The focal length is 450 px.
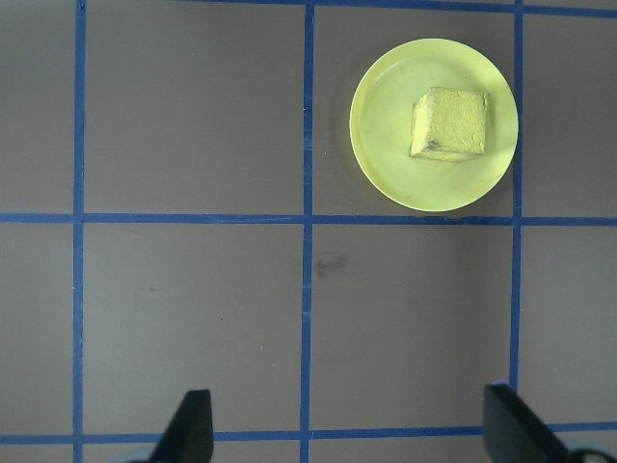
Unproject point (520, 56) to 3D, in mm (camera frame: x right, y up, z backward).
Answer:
(234, 196, -500)

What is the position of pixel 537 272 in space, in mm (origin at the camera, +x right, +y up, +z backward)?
(257, -47, -507)

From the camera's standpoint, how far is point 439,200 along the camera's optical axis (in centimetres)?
49.0

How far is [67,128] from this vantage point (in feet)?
1.537

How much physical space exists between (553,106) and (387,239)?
243 mm

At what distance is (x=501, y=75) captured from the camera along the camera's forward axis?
479 millimetres

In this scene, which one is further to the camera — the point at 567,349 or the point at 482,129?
the point at 567,349

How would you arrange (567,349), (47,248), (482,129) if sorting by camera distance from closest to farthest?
(482,129)
(47,248)
(567,349)

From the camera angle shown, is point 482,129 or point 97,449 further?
point 97,449

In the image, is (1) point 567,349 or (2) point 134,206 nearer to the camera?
(2) point 134,206

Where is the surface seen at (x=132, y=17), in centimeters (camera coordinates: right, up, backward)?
(-19.0, 22.5, -47.0)

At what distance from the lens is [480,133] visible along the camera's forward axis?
433 millimetres

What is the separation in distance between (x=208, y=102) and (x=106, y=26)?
13.2 centimetres

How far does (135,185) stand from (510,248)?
419 millimetres

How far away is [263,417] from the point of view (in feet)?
1.607

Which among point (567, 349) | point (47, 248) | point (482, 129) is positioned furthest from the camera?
point (567, 349)

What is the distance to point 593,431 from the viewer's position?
51.8 centimetres

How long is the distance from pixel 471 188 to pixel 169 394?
0.398m

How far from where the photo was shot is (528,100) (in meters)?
0.502

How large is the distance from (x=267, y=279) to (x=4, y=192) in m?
0.290

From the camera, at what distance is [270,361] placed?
1.604ft

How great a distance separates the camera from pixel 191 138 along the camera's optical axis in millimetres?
477

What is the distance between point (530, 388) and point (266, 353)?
305 millimetres
